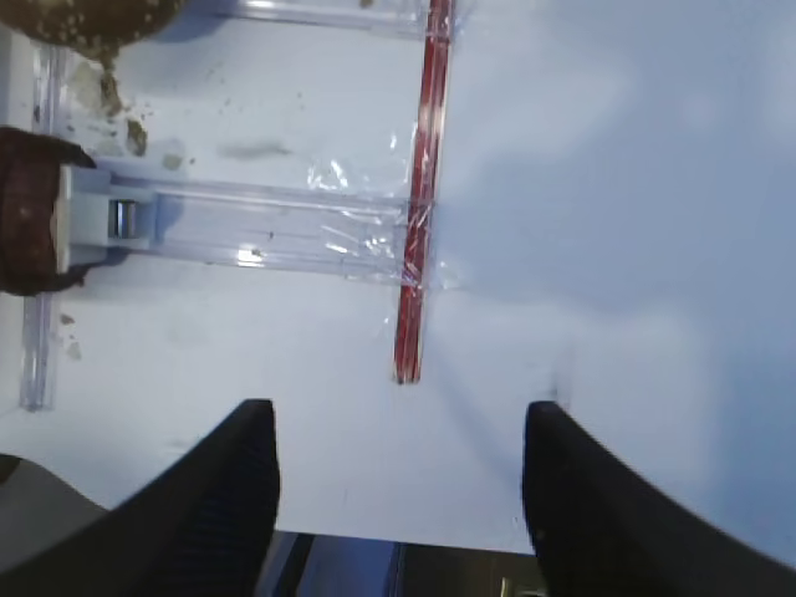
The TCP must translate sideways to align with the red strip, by 7 mm to the right.
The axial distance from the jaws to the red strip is 145 mm.
